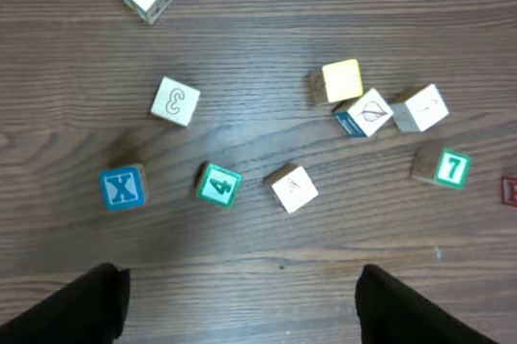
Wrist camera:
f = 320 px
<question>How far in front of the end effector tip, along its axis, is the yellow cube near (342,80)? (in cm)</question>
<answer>19.2</answer>
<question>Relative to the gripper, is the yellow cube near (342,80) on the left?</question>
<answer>No.</answer>
